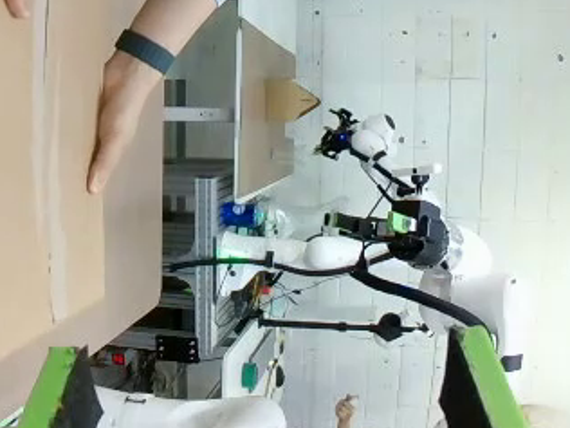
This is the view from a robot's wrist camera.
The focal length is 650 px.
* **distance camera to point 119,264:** 100 cm
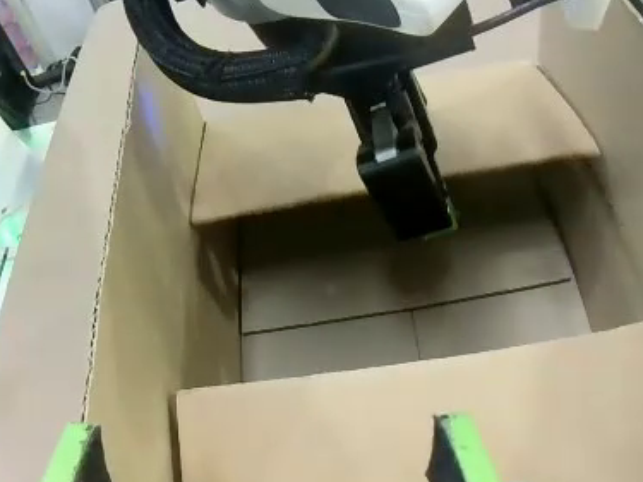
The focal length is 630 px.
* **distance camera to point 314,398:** 28 cm
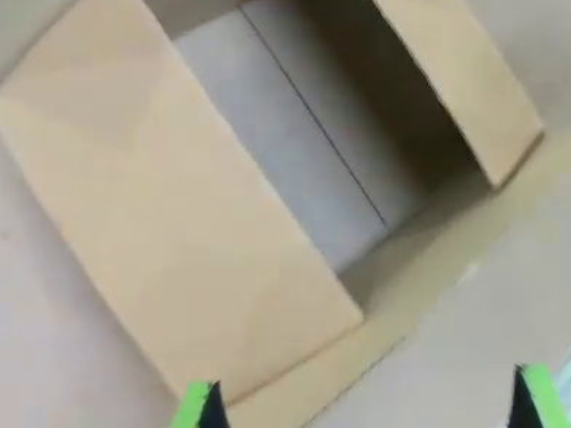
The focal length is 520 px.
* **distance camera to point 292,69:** 46 cm
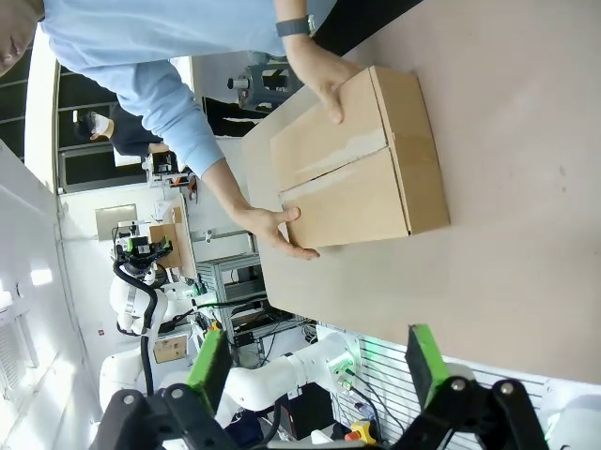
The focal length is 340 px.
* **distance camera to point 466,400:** 9 cm
